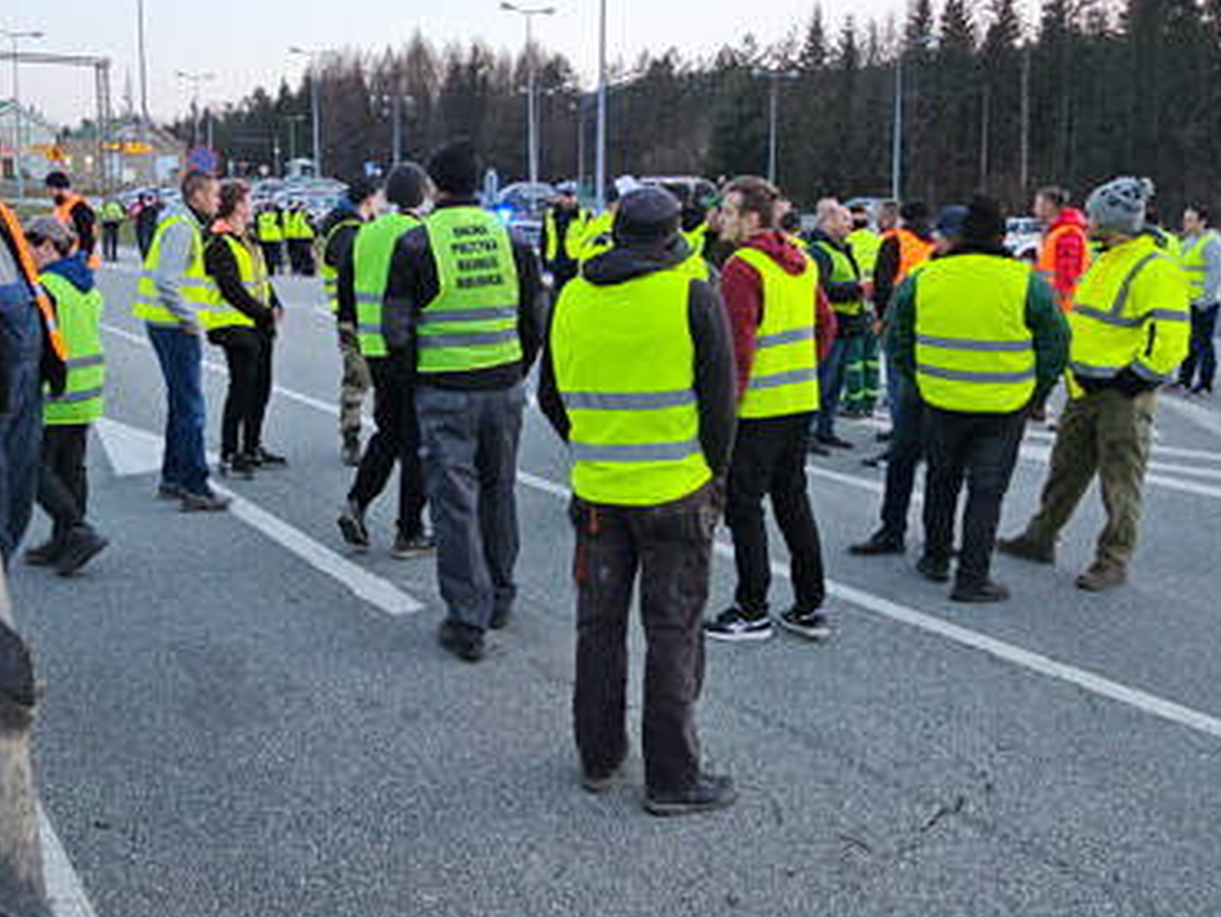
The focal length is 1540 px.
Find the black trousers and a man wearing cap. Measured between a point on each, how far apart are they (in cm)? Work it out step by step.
Black trousers: pixel (666, 614), depth ≈ 447.4 cm
Man wearing cap: pixel (640, 494), depth ≈ 444.2 cm
Difference across the image ≈ 35.7 cm
Depth difference = 447.4 - 444.2 = 3.2 cm
Distance = sqrt(difference across the image^2 + depth difference^2) = sqrt(35.7^2 + 3.2^2) = 35.8 cm
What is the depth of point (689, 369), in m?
4.46
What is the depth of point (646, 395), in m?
4.44
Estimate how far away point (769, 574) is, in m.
6.11
